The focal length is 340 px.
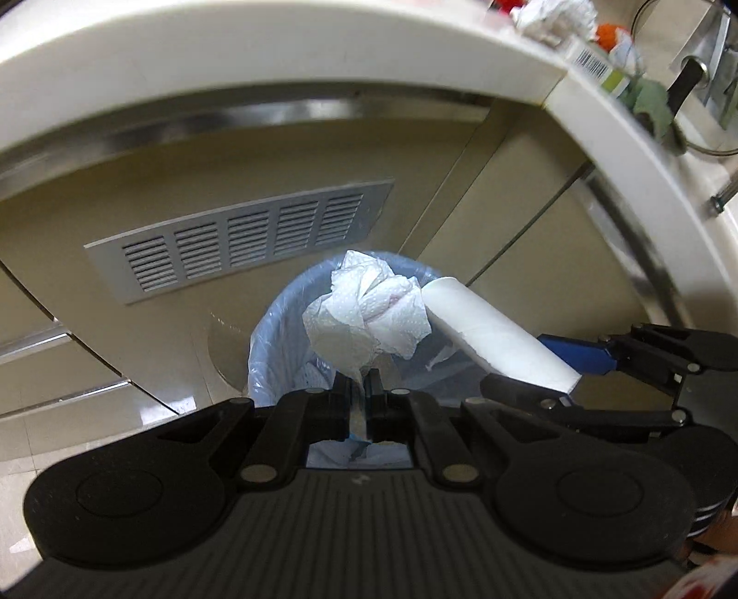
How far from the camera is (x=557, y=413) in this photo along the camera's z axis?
12.2cm

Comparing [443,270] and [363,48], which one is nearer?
[363,48]

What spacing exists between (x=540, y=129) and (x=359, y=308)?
214 mm

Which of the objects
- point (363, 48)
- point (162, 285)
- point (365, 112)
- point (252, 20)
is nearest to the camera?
point (252, 20)

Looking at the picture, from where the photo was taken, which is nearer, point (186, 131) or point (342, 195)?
point (186, 131)

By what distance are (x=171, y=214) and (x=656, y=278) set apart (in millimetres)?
320

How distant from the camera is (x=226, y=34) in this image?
0.09 metres

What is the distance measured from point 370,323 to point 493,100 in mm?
188

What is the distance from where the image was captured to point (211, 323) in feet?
1.06

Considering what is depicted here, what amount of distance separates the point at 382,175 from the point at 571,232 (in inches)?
6.13

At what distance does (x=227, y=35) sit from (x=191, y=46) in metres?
0.01

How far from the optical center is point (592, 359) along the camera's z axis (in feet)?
0.52

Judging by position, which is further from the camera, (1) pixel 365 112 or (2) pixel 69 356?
(2) pixel 69 356

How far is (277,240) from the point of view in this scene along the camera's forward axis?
25.9 centimetres

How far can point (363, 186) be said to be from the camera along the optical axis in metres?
0.24

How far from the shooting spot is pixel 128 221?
16.8 cm

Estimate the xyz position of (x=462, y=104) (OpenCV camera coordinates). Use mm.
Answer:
(70, -128, 203)

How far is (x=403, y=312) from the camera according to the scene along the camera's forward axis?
159 millimetres

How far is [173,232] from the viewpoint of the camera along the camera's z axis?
0.645ft

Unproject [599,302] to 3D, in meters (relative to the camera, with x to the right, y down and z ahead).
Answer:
(0.188, 0.008, 0.224)

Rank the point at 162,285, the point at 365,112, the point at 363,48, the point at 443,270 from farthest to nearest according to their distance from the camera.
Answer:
the point at 443,270, the point at 162,285, the point at 365,112, the point at 363,48

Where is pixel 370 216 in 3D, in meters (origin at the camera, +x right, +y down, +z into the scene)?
(0.009, -0.064, 0.287)

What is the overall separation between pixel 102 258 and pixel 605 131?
0.34 m
